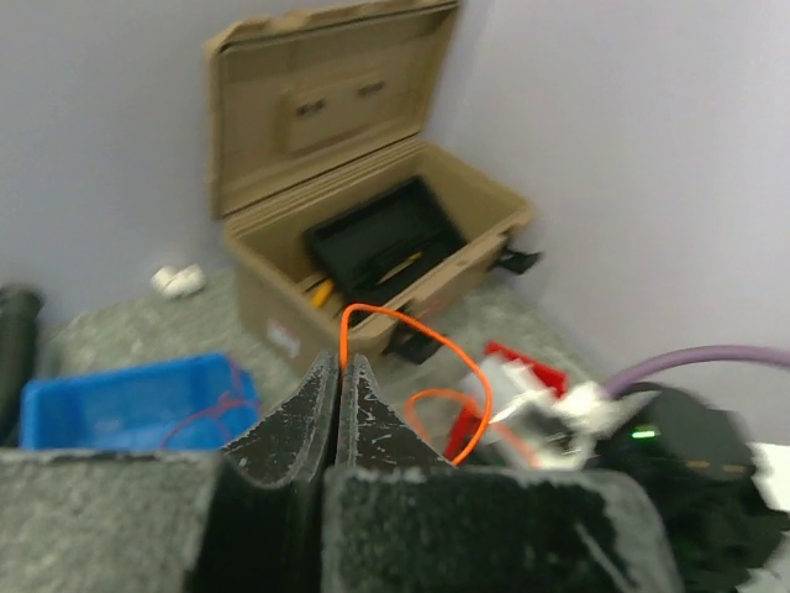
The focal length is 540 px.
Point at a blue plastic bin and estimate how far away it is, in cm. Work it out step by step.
Pixel: (114, 410)
Edge pixels: (23, 405), (257, 401)
Apparent size = √((257 − 23)² + (405 − 401)²) = 234 px
Actual size ≈ 24.4 cm
Depth = focal length × actual size / apparent size = 540 × 24.4 / 234 = 56.3 cm
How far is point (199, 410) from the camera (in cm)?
67.3
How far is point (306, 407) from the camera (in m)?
0.101
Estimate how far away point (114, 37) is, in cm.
55.9
